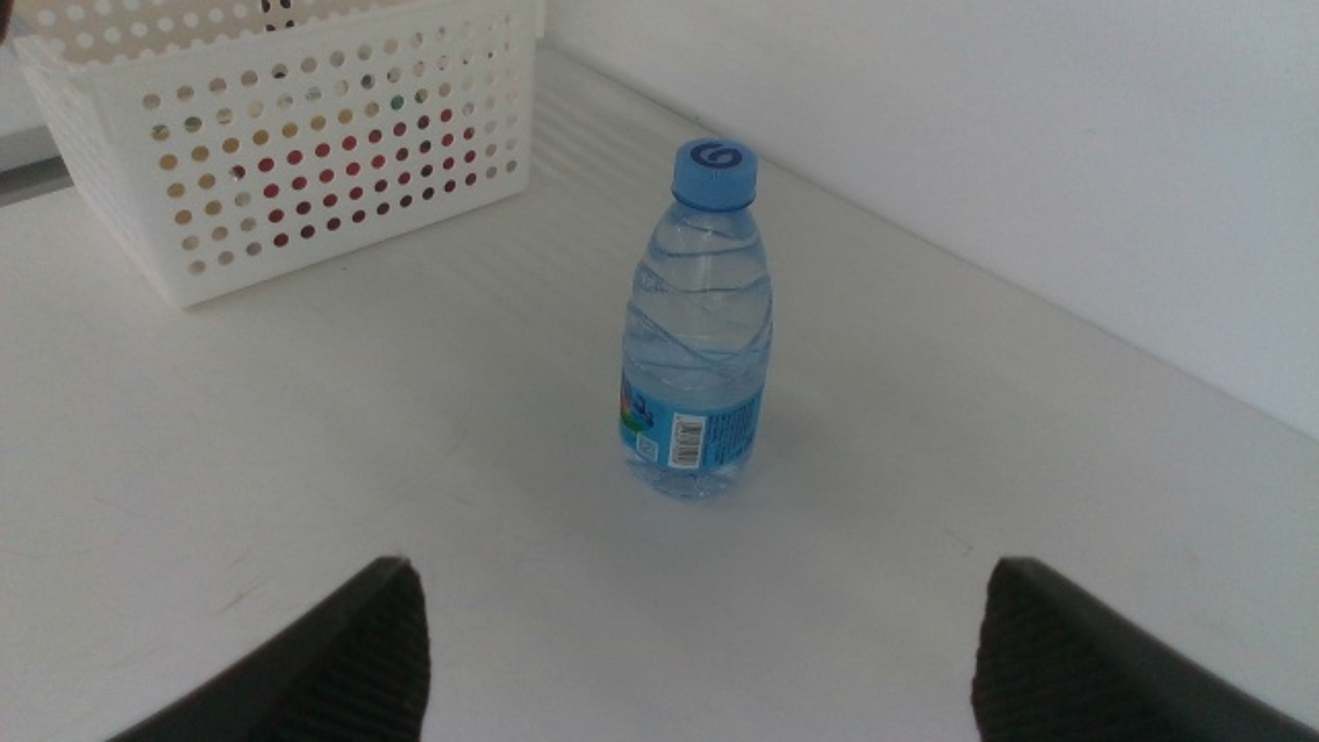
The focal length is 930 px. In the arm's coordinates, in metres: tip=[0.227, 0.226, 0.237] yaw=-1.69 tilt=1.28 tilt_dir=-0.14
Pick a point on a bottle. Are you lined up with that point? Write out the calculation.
Bottle: pixel (697, 328)
Where the gripper would land if it went straight down: below the picture
Error right in the picture ≈ 0.017 m
Error up in the picture ≈ 0.231 m
Picture right, in the arm's axes = (cos(yaw), sin(yaw)) = (cos(-1.69), sin(-1.69)) = (-0.119, -0.993)
Picture up, in the arm's axes = (-sin(yaw), cos(yaw)) = (0.993, -0.119)
Move = error right × picture right + error up × picture up = 0.017 × (-0.119, -0.993) + 0.231 × (0.993, -0.119) = (0.227, -0.044) m
Goal = tip + move = (0.227, 0.226) + (0.227, -0.044) = (0.454, 0.182) m
Distance to move = √(0.227² + (-0.044)²) = 0.231 m
Lined up (within 0.02 m)? 0.231 ≥ 0.02, so no
